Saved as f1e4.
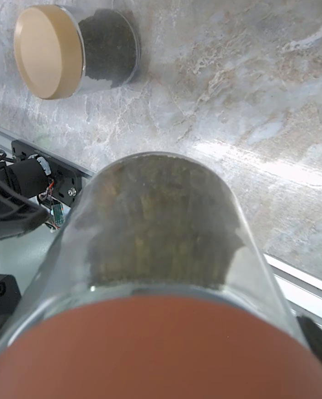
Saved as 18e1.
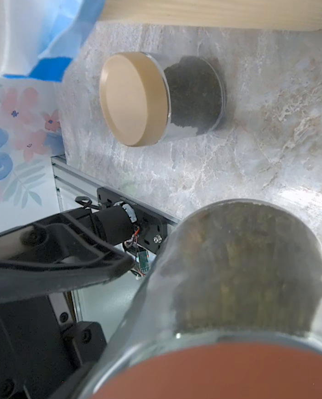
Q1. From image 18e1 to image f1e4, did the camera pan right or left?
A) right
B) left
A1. A) right

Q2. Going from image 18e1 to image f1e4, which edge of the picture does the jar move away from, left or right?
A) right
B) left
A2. A) right

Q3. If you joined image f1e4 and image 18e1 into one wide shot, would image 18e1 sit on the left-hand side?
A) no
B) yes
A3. B) yes

